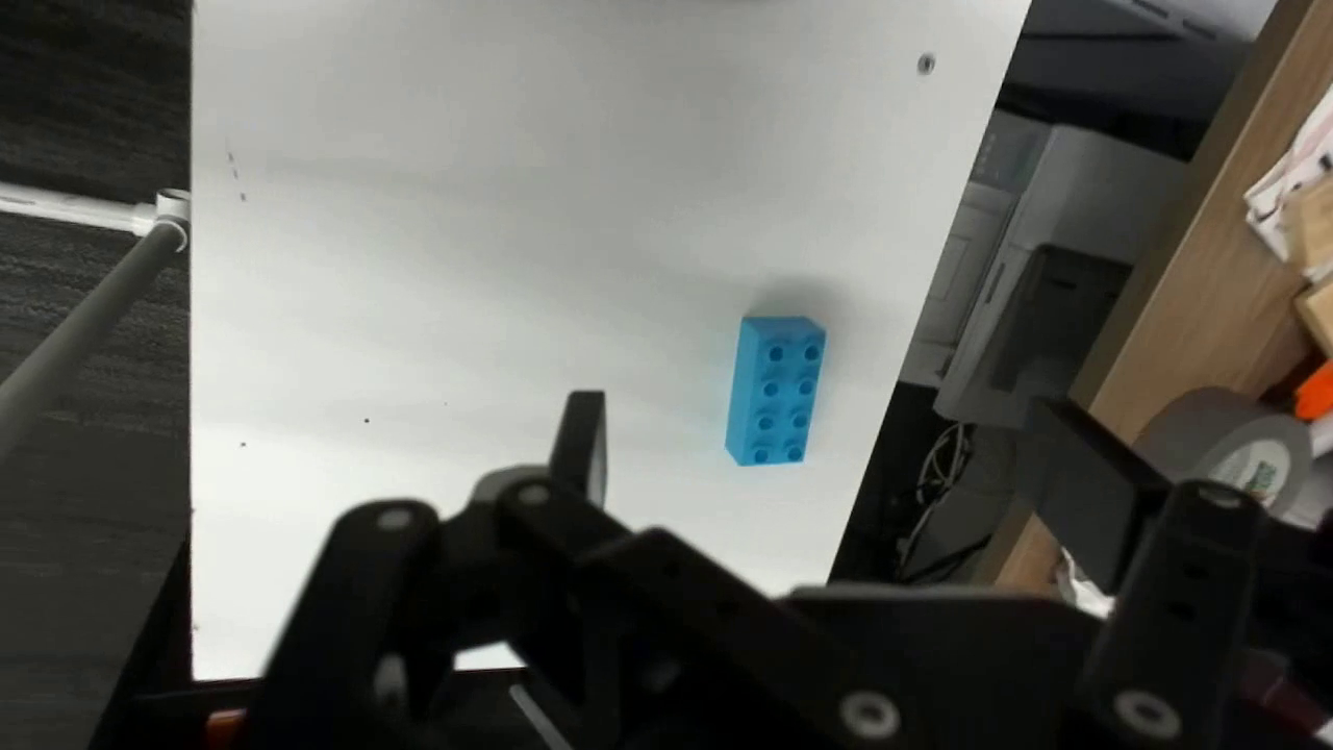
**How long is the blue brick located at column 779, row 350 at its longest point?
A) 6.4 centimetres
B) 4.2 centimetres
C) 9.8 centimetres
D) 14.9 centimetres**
A

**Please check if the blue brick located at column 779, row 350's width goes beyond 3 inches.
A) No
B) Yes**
A

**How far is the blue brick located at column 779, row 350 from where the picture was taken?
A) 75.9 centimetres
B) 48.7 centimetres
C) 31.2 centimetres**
C

